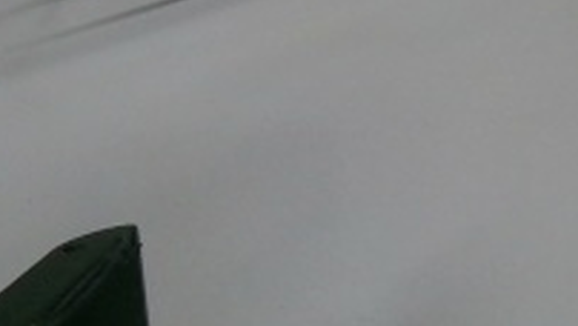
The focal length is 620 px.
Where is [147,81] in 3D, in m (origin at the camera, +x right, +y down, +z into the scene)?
(-0.044, -0.025, 0.205)

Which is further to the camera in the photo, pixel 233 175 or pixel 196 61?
pixel 196 61

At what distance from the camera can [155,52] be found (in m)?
0.215

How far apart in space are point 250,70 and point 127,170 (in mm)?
56

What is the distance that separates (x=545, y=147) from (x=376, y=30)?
0.247ft

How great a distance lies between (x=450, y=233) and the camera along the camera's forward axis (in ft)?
0.551

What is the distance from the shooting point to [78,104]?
0.197 m

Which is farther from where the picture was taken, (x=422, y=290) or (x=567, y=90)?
(x=567, y=90)

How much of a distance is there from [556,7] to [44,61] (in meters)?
0.192

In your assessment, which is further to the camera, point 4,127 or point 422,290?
point 4,127

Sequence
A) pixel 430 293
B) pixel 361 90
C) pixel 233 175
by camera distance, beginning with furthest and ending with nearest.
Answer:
pixel 361 90
pixel 233 175
pixel 430 293

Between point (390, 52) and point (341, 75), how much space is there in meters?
0.022

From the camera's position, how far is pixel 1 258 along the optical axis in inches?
6.25

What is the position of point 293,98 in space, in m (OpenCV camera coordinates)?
(0.002, -0.020, 0.202)

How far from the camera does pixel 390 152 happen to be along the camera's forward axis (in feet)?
0.616

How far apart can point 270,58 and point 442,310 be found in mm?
106

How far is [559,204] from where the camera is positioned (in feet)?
0.580

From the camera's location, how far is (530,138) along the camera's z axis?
19.5 cm

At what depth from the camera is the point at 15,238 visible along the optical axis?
0.163 m

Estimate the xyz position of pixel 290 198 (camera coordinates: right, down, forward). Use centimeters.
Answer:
(0.1, 1.0, 17.4)

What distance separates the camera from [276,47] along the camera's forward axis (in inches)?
8.66

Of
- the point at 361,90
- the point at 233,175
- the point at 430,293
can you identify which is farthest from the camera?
the point at 361,90
